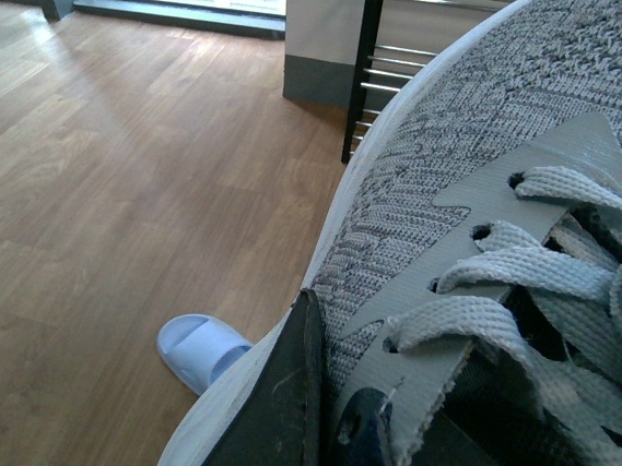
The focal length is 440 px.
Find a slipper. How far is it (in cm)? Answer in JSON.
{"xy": [199, 346], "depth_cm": 57.8}
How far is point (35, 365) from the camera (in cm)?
59.3
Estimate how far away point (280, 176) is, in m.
0.875
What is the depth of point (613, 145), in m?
0.087
